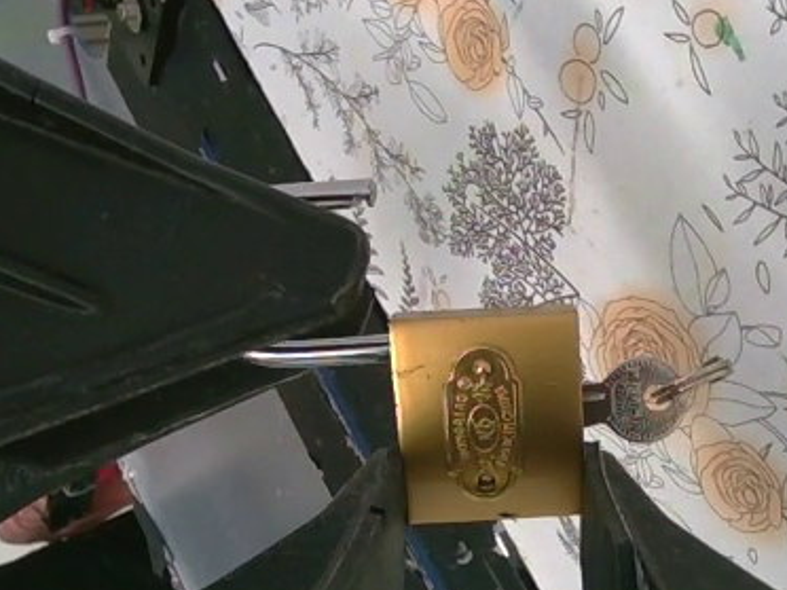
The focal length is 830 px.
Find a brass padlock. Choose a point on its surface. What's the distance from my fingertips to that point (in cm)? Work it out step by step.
Where the fingertips would meet: at (498, 467), depth ≈ 14.9 cm
Brass padlock: at (485, 377), depth ≈ 13.5 cm
Ahead = object depth - fingertip depth = 13.5 - 14.9 = -1.4 cm
Right of the fingertips ≈ -0.2 cm
Down from the fingertips ≈ -1.6 cm
Total distance = √(ahead² + right² + down²) = √((-1.4)² + (-0.2)² + (-1.6)²) = 2.1 cm
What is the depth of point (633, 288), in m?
0.225
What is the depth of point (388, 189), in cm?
29.8
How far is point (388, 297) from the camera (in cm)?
32.2
